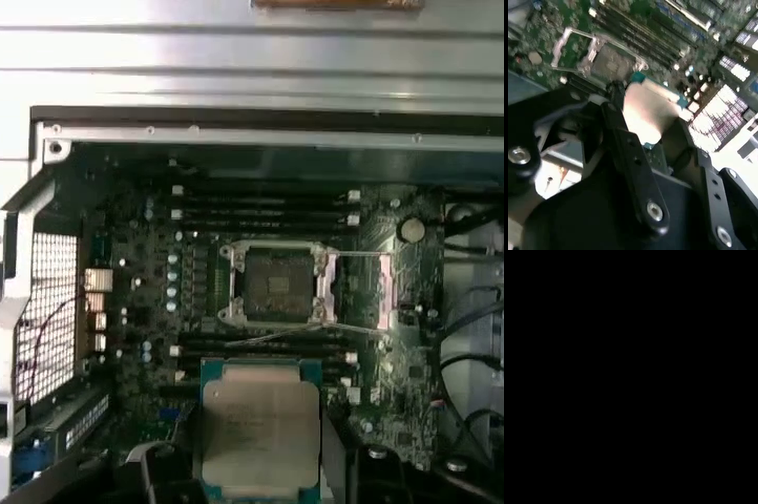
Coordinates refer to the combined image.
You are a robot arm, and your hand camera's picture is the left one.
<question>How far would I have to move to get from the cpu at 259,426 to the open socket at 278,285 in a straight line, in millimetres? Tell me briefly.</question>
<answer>About 216 millimetres.</answer>
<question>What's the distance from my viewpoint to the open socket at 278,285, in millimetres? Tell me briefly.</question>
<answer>Approximately 363 millimetres.</answer>
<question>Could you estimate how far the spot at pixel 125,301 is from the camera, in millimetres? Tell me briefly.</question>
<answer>362 millimetres or so.</answer>
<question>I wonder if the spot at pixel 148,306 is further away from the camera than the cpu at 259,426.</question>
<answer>yes</answer>
